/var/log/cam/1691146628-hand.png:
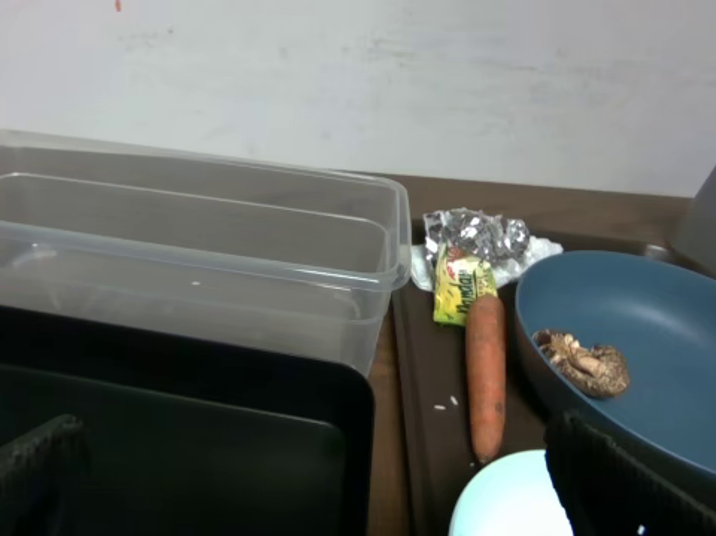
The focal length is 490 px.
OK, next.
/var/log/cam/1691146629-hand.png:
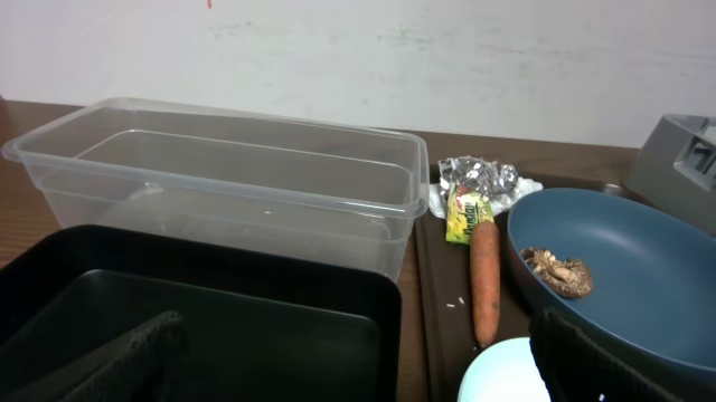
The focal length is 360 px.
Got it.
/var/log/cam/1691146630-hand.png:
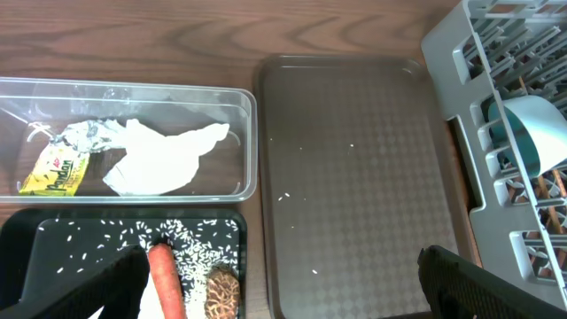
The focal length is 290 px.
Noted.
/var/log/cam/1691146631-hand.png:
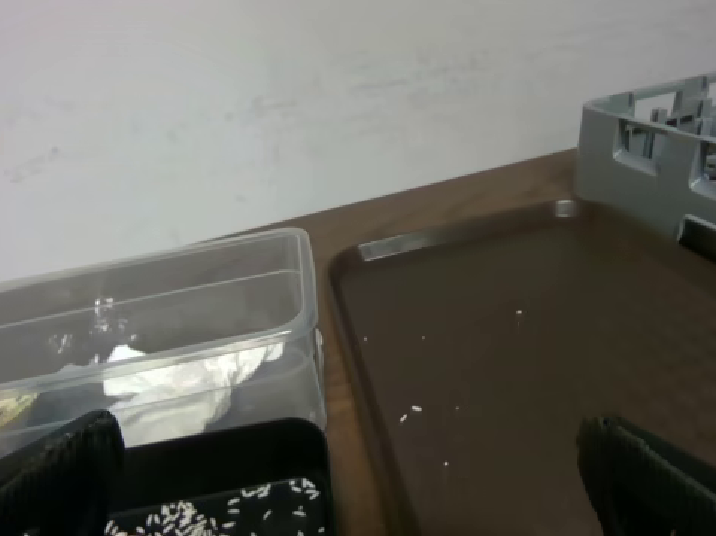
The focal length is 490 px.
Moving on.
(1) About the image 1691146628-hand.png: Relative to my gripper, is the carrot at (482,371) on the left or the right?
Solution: right
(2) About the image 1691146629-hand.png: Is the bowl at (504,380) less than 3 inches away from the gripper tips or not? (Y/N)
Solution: N
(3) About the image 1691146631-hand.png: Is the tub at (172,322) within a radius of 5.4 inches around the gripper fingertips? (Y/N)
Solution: N
